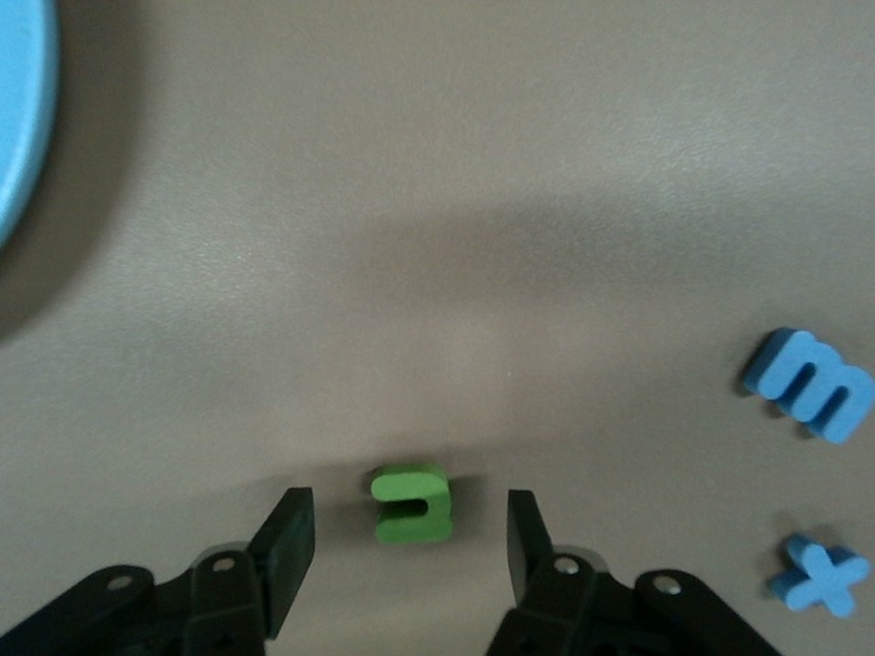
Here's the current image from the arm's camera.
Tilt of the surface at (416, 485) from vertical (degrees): 84
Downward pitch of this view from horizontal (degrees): 82
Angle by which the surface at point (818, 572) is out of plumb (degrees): 88
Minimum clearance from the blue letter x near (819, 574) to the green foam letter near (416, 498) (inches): 4
